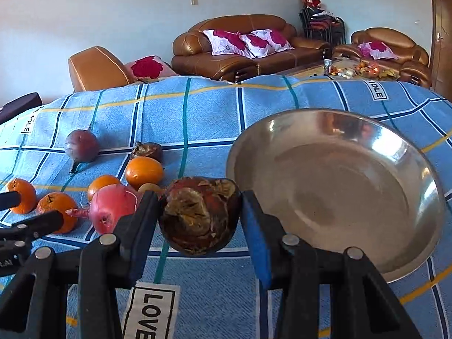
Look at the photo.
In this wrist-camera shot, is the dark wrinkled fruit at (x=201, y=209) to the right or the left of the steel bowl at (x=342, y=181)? left
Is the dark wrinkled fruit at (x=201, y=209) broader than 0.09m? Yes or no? No
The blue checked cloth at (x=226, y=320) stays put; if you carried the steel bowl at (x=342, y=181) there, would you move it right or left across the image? left
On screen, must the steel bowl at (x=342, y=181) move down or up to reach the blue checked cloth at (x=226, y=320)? down
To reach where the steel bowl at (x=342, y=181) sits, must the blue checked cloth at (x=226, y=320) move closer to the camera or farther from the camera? farther
